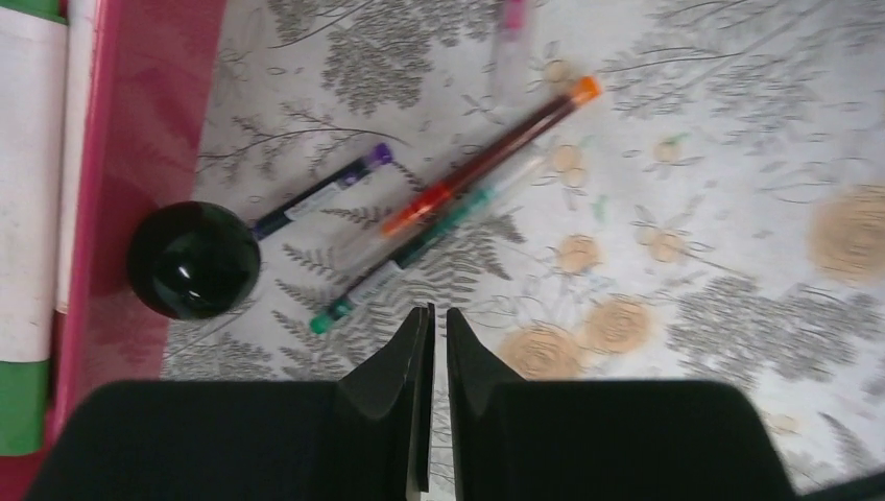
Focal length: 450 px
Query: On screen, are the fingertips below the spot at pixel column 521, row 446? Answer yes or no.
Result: no
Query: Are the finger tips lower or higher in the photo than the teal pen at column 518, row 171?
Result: lower
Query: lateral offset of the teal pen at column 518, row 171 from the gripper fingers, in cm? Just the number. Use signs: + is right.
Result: 3.4
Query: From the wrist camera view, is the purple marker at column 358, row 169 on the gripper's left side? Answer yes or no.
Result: yes
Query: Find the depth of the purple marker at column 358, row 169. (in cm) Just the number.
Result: 20.7
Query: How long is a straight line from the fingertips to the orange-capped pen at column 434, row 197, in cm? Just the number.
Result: 7.0
